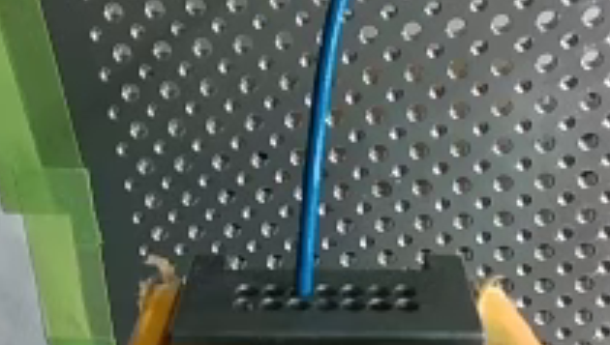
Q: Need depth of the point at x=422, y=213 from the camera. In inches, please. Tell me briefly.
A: Measured from the camera, the point at x=422, y=213 is 17.5 in away.
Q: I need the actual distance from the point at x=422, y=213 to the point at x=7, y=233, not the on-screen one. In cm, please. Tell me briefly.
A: The point at x=422, y=213 and the point at x=7, y=233 are 22.6 cm apart.
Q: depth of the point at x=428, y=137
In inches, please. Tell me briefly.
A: The camera is separated from the point at x=428, y=137 by 16.8 in.
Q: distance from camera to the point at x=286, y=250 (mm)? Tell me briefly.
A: The depth of the point at x=286, y=250 is 463 mm.
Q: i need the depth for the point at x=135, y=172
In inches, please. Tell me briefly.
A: The camera sees the point at x=135, y=172 at a depth of 17.9 in.
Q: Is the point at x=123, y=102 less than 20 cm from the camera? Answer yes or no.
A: No
